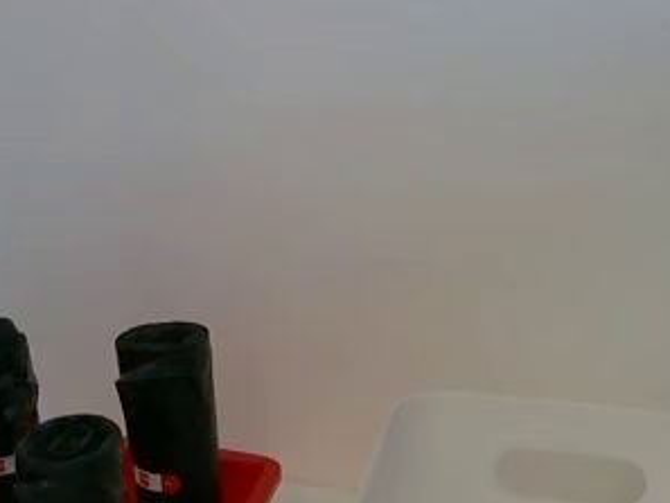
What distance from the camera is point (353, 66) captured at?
521mm

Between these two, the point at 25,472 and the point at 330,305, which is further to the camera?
the point at 330,305

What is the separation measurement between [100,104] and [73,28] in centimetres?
4.8

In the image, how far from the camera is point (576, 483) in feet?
1.586

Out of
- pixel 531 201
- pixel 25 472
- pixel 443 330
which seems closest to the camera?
pixel 25 472

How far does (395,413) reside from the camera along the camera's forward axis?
1.514ft

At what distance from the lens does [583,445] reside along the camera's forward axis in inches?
18.82

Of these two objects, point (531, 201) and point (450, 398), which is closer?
point (450, 398)

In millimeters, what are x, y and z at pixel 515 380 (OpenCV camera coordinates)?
(111, 81, 558)

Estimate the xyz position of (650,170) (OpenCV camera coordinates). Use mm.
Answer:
(170, -43, 503)

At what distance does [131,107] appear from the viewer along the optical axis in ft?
1.828

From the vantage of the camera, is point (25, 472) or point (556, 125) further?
point (556, 125)

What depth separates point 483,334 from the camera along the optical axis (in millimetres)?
553

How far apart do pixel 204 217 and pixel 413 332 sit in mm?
152

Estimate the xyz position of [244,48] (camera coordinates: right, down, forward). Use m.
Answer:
(-0.054, -0.118, 0.531)

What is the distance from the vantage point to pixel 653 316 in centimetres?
52.7

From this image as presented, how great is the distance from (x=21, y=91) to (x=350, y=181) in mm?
221

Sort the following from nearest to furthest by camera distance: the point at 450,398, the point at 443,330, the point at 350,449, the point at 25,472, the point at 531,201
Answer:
the point at 25,472 → the point at 450,398 → the point at 531,201 → the point at 443,330 → the point at 350,449

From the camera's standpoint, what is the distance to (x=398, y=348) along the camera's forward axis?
56.9 cm

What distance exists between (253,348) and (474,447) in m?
0.172

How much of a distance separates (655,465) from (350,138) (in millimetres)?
247

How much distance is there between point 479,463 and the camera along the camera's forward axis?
48.9cm

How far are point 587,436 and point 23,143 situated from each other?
1.290ft
